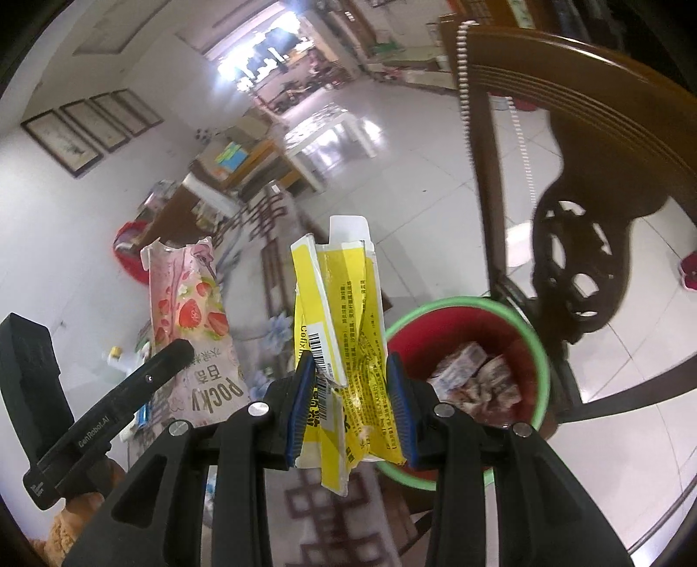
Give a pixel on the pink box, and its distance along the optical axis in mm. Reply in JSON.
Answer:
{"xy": [191, 322], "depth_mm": 169}

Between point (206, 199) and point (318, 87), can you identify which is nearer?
point (206, 199)

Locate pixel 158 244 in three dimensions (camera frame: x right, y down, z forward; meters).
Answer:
(-0.158, -0.041, 0.179)

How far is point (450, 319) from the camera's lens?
1.180 feet

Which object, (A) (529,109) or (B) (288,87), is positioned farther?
(B) (288,87)

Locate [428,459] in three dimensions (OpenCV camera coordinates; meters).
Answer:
(0.022, 0.046, 0.062)

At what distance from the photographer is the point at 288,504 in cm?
23.2

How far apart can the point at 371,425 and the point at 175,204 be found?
0.850 meters

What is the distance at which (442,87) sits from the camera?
177.7 cm

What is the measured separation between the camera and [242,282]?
49.7 centimetres

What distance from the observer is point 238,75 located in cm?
361.1

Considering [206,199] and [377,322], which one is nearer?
[377,322]

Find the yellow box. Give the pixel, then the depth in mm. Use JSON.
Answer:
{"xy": [344, 331], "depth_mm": 115}

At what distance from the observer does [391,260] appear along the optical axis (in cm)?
130.8

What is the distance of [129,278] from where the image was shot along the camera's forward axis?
100.3 centimetres

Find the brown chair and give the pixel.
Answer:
[587,182]

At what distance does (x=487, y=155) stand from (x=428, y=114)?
207.0 centimetres

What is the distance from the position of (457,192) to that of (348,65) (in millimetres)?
4038

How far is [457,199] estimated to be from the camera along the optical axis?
125.3 cm

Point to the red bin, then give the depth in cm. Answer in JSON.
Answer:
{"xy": [540, 348], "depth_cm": 23.8}

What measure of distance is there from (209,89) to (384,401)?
3.900 m
